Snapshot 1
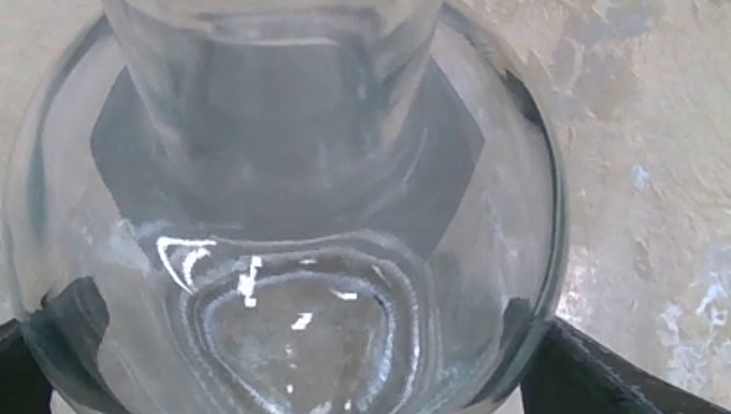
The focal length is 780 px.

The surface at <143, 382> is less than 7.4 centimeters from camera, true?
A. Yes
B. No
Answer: B.
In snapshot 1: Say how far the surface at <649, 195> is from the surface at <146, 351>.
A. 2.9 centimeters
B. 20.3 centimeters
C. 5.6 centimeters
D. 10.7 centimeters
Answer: B.
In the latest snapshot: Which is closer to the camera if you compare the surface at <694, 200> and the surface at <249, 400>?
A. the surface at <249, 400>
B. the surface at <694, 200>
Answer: A.
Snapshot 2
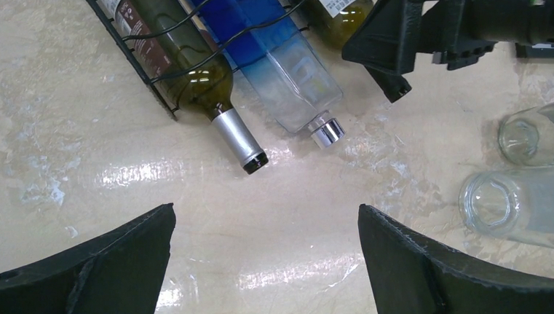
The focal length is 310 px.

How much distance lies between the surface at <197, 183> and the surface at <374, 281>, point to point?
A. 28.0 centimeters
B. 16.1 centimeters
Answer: A.
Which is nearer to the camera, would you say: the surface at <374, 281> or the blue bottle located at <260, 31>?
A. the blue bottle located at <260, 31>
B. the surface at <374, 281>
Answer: B.
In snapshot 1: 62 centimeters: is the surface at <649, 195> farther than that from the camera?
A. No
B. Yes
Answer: A.
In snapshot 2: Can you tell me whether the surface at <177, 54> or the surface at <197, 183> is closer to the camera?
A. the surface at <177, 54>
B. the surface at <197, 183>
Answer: A.
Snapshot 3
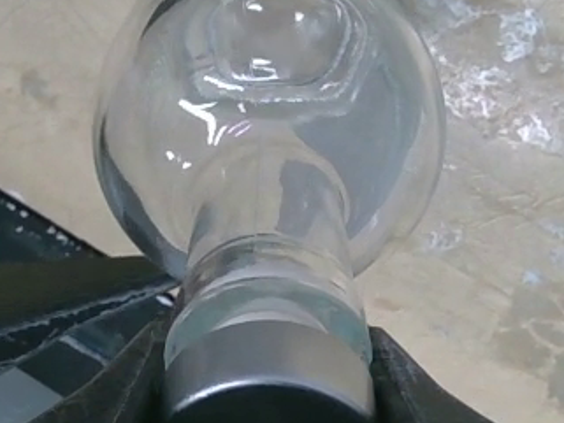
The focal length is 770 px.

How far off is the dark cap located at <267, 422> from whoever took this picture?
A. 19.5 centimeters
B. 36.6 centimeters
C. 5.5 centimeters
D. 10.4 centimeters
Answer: D.
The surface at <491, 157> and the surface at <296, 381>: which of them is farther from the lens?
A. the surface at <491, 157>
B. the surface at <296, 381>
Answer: A.
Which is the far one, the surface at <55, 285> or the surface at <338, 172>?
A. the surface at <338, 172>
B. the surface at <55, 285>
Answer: B.
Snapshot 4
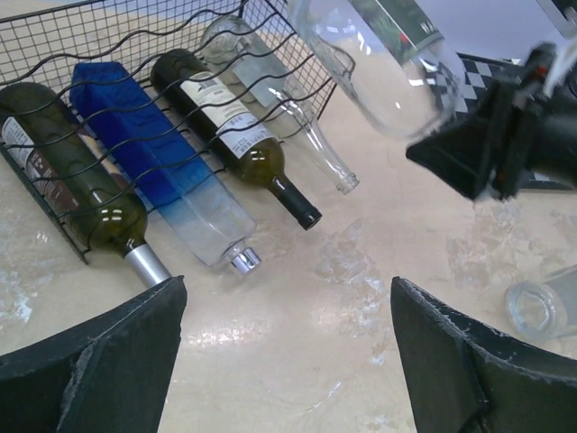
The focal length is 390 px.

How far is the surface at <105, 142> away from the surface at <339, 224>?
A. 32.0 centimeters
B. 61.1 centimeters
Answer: A.
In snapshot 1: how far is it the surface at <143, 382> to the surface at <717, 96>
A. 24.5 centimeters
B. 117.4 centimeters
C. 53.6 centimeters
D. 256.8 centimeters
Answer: A.
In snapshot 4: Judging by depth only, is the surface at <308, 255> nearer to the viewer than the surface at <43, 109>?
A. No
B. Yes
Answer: A.
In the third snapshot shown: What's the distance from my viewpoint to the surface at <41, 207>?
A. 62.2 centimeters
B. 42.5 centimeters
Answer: B.
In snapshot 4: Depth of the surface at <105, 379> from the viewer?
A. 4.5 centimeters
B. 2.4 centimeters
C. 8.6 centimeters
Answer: C.
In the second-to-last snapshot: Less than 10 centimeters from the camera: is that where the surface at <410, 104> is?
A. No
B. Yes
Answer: A.
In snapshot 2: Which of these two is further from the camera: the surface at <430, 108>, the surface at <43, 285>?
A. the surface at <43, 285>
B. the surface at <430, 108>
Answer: B.
